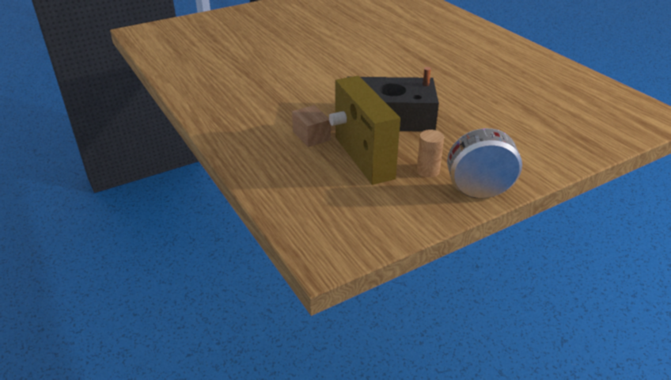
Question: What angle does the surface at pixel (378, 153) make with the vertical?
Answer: 0 degrees

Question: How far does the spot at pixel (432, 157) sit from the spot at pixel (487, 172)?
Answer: 8cm

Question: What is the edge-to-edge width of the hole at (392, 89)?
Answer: 4cm

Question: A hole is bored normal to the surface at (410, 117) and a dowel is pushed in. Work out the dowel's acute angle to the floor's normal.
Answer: 90 degrees

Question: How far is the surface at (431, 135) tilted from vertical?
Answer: 90 degrees

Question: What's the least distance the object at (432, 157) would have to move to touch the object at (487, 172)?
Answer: 2cm

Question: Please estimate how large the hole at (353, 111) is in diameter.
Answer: 2cm

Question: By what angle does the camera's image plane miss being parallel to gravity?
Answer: 37 degrees

